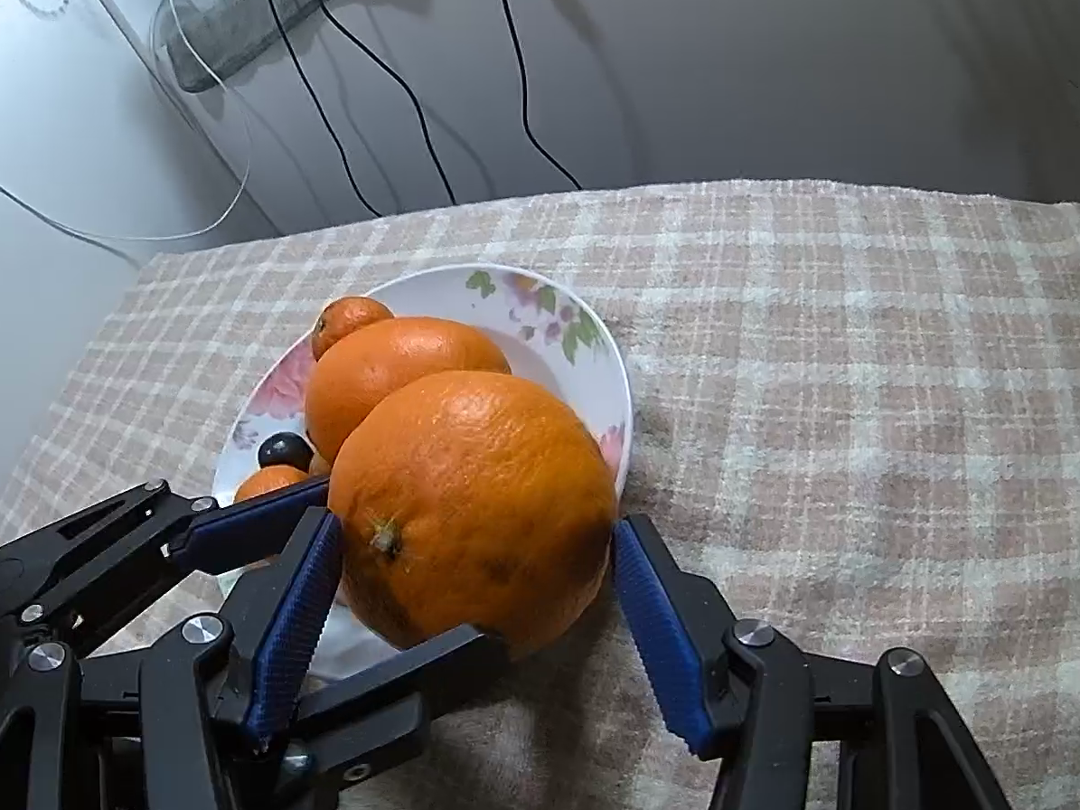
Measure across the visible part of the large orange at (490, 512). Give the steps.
Real size ≈ 6.4 cm
Endpoints: (328, 500), (613, 522)
Size in the image = √((613 − 328)² + (522 − 500)²) = 286 px
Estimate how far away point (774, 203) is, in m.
0.240
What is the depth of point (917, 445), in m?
0.147
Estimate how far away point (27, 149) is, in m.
0.408
